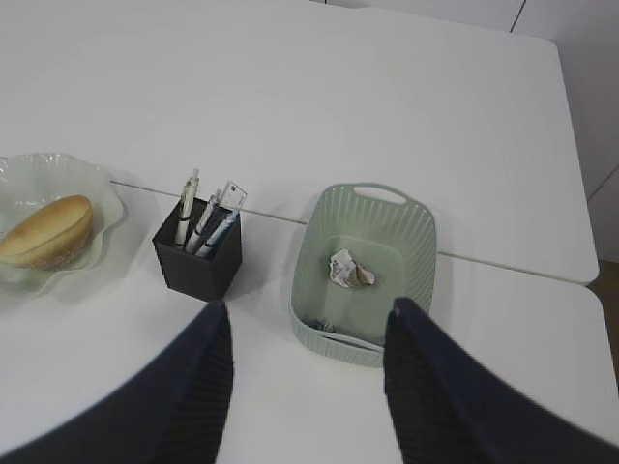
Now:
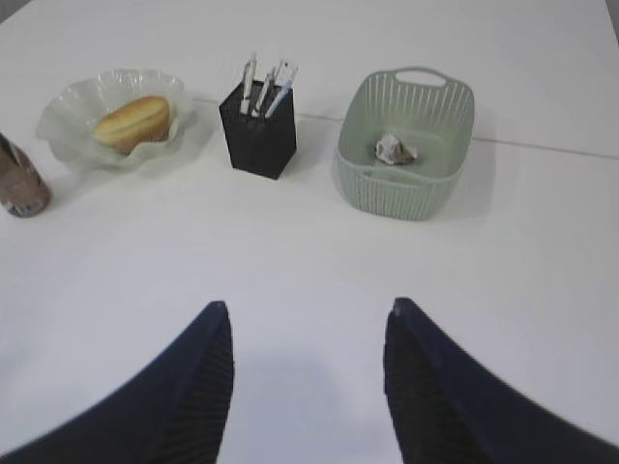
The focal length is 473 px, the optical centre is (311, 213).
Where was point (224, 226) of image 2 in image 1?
hidden
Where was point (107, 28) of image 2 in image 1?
[19, 77]
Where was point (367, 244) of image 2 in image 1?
[319, 397]
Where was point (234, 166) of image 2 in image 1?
[169, 287]
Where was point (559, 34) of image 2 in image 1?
[517, 118]
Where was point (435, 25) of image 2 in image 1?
[392, 98]
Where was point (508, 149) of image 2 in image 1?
[466, 267]
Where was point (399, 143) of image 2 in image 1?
[356, 268]
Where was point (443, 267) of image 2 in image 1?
hidden
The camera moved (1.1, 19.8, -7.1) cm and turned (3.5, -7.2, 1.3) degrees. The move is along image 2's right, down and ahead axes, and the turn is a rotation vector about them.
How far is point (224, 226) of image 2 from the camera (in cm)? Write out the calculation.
Same point in image 1: hidden, so can't triangulate
Depth ≈ 60.8 cm
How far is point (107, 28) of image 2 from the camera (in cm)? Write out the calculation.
Same point in image 1: (19, 77)
Lens distortion: small
With the camera's turn undone = (19, 77) rotated by (-3.5, 7.2, -1.3) degrees = (97, 121)
Shift in y = 121 − 28 = 93 px
Pixels from centre = 121 − 213 = -92 px
Depth = (focal length × move down − pixels from centre × move ahead) ÷ shift = (473 × 19.8 − (-92) × (-7.1)) ÷ 93 = (9365.4 − 653.2) ÷ 93 = 8712.2 ÷ 93 = 93.7 cm
